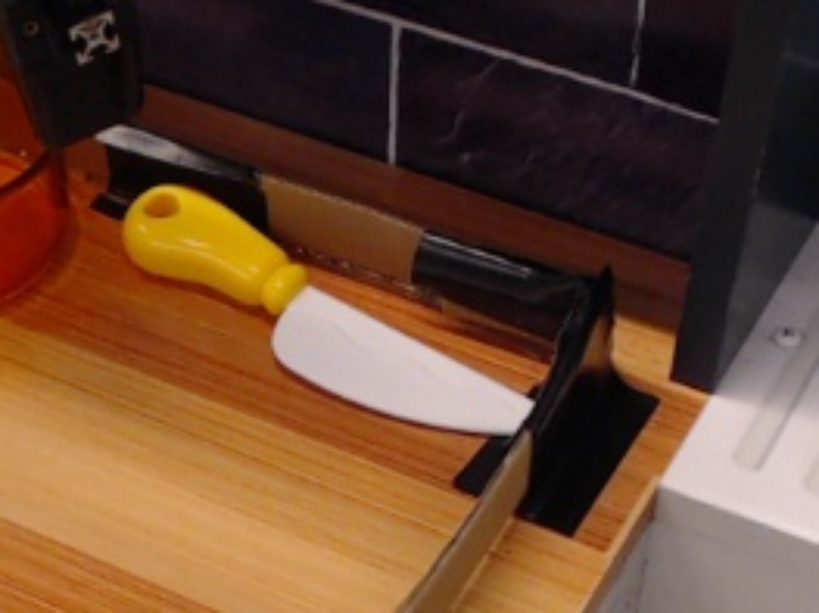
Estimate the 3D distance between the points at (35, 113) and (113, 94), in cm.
2.2
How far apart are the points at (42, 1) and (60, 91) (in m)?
0.03
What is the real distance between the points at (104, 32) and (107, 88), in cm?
3.3
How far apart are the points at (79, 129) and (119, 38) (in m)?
0.03
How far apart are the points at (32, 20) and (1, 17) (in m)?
0.008
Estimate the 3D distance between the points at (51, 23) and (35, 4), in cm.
0.6
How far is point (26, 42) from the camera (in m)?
0.41
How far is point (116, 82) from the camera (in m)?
0.45
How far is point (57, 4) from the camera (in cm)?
41.1
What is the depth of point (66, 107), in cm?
44.4
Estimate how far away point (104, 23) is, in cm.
41.1
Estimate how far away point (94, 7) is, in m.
0.41
